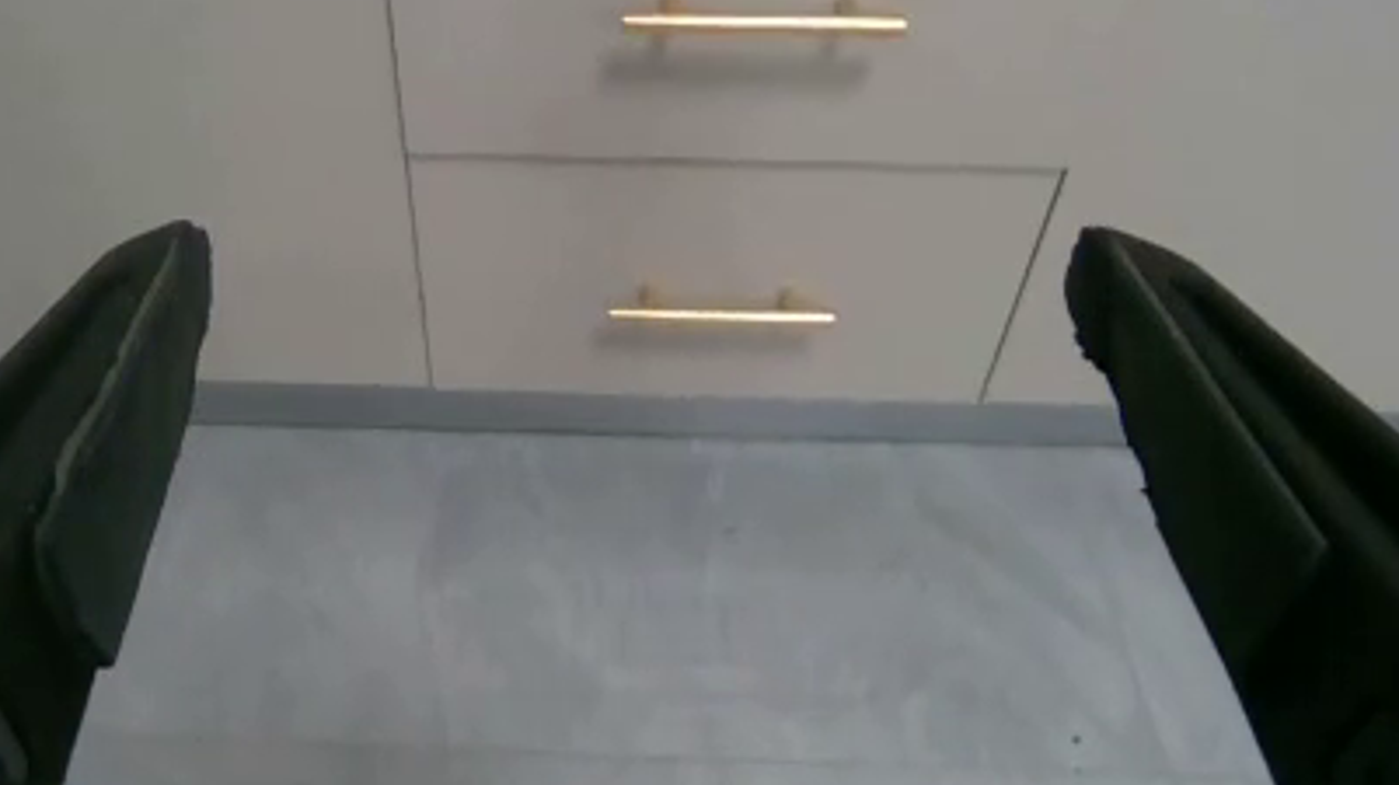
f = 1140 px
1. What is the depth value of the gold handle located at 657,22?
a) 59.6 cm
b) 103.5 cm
a) 59.6 cm
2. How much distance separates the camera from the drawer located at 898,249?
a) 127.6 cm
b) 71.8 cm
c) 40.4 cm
b) 71.8 cm
